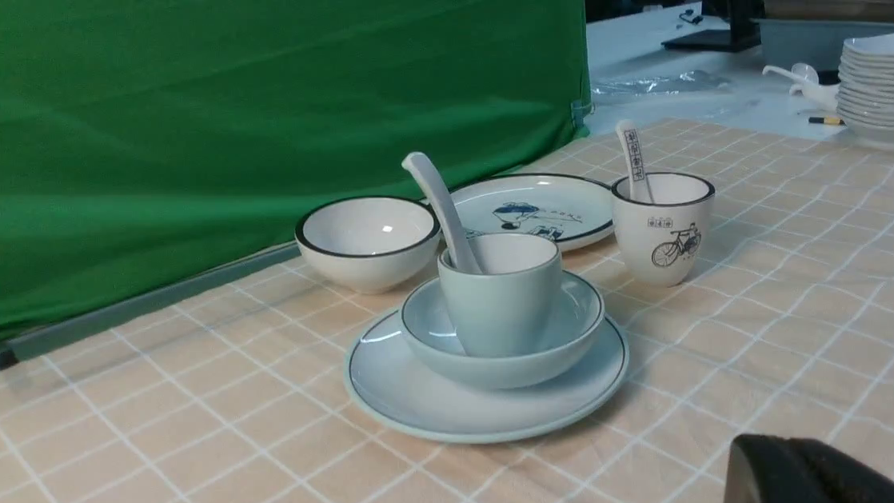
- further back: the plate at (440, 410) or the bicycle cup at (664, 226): the bicycle cup
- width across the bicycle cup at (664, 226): 2.7 inches
